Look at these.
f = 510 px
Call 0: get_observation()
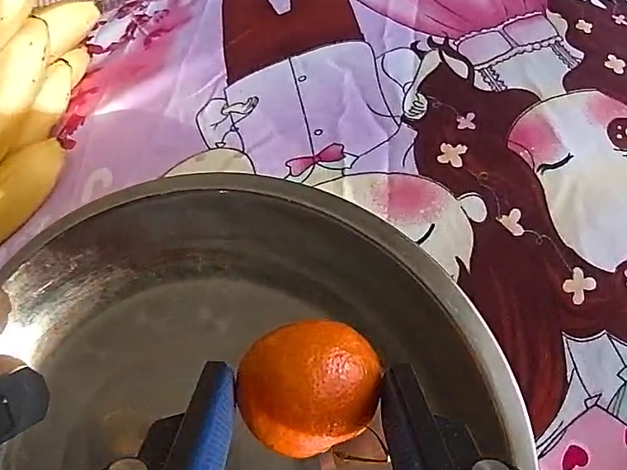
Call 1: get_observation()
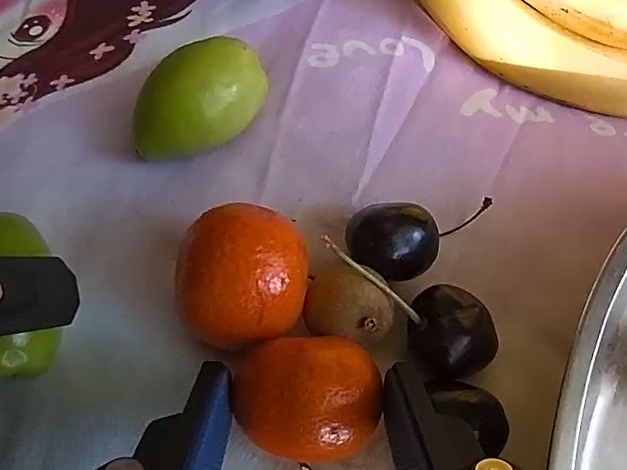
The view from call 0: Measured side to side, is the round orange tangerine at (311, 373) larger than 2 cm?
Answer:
yes
